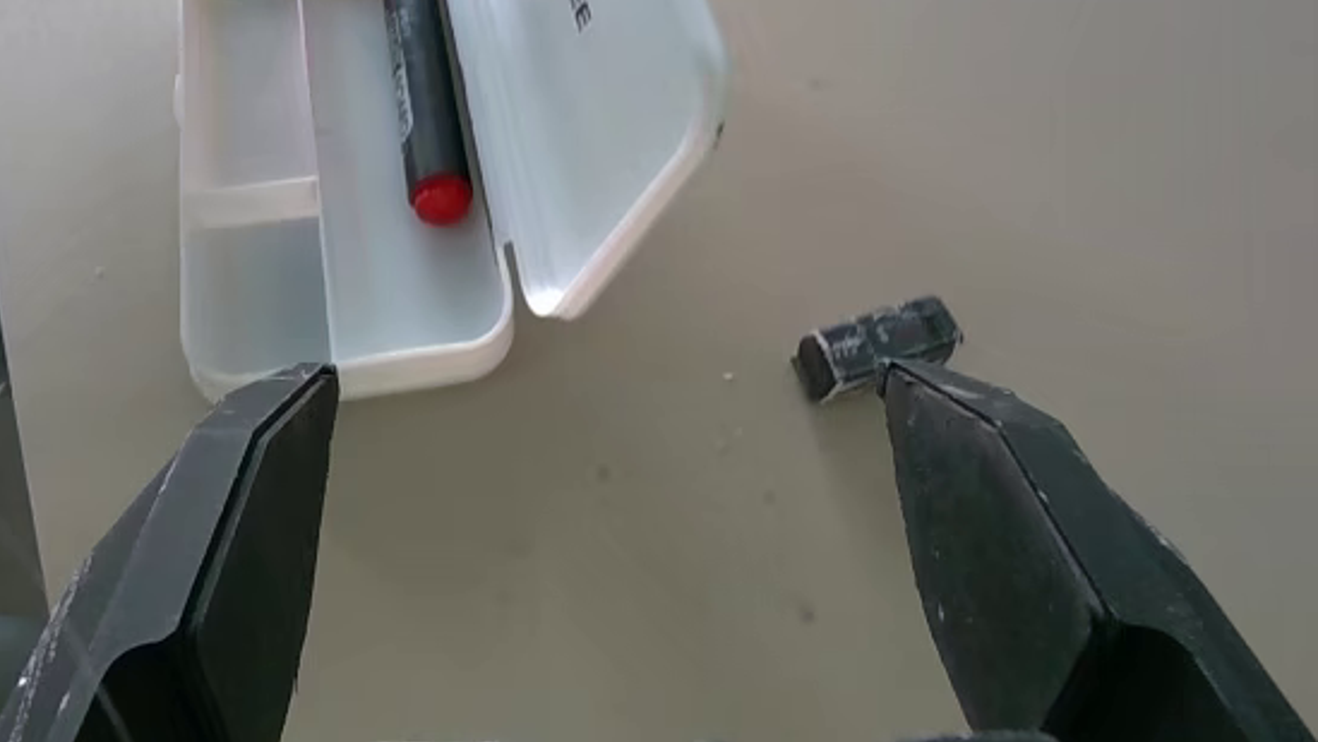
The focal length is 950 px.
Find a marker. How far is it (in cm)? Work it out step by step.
Pixel: (440, 193)
Opposite edges: (391, 74), (450, 64)
Size in the image = √((450 − 391)² + (74 − 64)²) = 60 px
Actual size ≈ 1.8 cm
Depth = focal length × actual size ÷ size in the image = 950 × 1.8 ÷ 60 = 28.5 cm
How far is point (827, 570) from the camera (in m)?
0.234
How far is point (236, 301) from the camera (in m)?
0.264
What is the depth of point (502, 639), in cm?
22.3
